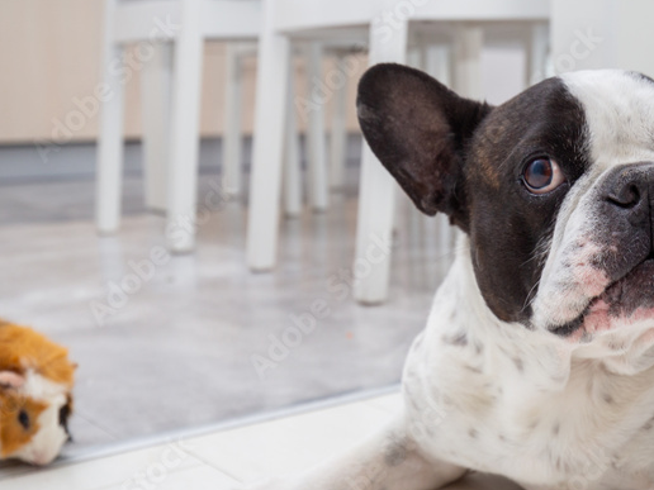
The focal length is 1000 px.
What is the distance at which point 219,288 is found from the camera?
3.15 meters

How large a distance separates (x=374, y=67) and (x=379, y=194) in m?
1.48

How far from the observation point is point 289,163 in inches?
191

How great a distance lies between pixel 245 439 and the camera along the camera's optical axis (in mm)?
1775

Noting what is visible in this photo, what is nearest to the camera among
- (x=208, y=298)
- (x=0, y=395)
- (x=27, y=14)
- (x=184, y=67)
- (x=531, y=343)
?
(x=531, y=343)

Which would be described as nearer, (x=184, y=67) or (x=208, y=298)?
(x=208, y=298)

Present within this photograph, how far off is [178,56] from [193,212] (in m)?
0.57

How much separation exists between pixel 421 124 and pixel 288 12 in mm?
1867

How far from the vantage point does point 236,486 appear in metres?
1.47

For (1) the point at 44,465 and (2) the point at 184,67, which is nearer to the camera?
(1) the point at 44,465

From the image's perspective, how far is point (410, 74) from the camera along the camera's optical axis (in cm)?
132

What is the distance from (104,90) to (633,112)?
3.25m

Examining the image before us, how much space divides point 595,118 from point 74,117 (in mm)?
5232

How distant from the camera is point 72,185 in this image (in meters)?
6.14

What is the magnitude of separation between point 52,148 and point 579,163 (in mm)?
5412

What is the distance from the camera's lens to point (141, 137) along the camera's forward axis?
6537mm

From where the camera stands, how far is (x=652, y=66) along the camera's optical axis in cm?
214

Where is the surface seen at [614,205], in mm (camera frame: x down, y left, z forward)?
(-44, -313, 1077)

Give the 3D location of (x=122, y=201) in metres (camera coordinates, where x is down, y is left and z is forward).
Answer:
(-0.22, 1.05, 5.37)

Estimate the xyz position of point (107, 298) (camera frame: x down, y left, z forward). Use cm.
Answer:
(16, 63, 298)

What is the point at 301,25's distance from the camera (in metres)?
3.08

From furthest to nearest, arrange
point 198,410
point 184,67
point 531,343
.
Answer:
point 184,67, point 198,410, point 531,343

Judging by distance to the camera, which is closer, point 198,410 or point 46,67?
point 198,410
